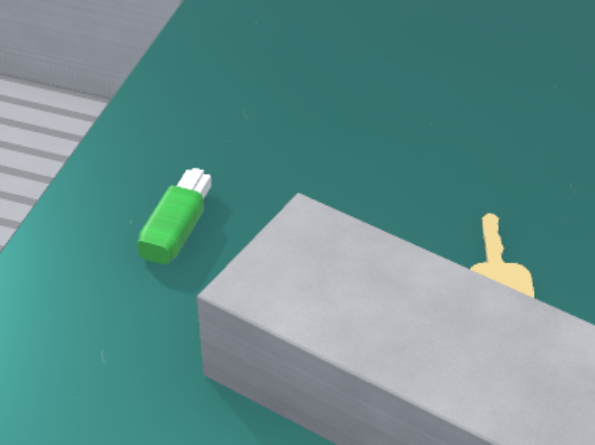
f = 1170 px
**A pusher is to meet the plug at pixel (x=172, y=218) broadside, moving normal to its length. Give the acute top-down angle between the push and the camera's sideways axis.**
Approx. 19°.

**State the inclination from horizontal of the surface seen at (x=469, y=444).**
Approx. 90°.

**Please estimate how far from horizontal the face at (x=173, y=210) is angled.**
Approx. 1°.

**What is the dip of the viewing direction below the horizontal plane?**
Approx. 44°.

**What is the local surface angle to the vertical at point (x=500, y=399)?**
Approx. 90°.

